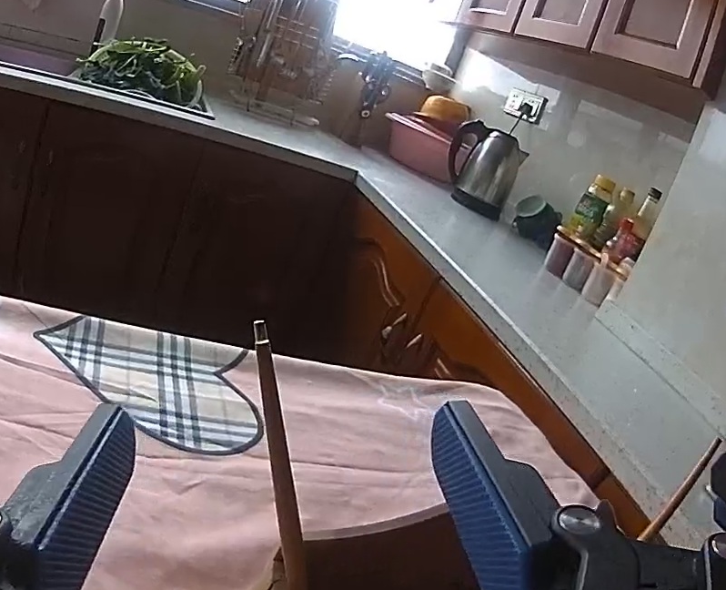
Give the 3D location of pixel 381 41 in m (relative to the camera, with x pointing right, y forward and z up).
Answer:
(0.089, 1.893, 0.911)

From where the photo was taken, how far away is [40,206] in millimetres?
1087

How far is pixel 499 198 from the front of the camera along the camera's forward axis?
1.467 m

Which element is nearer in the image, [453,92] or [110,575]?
[110,575]

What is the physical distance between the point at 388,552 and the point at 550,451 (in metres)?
0.454

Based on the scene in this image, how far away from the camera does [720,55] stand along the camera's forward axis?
0.780 meters

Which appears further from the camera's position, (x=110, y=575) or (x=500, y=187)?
(x=500, y=187)

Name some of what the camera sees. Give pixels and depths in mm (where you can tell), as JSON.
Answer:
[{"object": "kettle", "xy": [488, 164], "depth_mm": 1440}, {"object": "dish rack", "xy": [288, 52], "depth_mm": 1466}, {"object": "thin wooden handle", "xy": [280, 487], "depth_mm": 161}, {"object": "grey kitchen counter", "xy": [496, 244]}]

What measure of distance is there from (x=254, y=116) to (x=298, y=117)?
0.183 metres

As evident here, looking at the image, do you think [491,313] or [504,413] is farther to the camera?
[491,313]

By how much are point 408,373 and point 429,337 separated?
75 millimetres

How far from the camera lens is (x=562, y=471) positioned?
0.548 meters

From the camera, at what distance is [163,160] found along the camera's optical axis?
113.7 centimetres

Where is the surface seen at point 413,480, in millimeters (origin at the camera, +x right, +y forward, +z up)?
(46, 458, -156)

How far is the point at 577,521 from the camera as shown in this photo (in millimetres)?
79

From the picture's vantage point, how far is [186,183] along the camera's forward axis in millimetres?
1183

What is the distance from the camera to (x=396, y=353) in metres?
1.007

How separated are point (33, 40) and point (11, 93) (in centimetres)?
53.6
